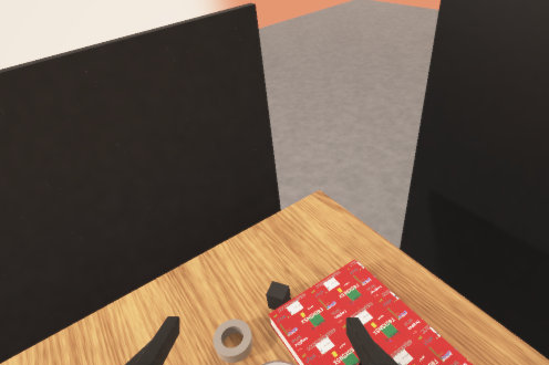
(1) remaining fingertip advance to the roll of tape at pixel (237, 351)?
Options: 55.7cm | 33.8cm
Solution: 33.8cm
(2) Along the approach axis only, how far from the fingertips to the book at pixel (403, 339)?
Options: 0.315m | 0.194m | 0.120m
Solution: 0.315m
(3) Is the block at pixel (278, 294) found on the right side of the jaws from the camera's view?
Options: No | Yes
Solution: Yes
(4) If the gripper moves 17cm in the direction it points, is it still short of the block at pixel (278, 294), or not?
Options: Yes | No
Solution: Yes
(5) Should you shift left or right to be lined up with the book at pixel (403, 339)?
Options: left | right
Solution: right
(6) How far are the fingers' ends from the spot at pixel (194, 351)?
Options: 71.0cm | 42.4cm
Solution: 42.4cm
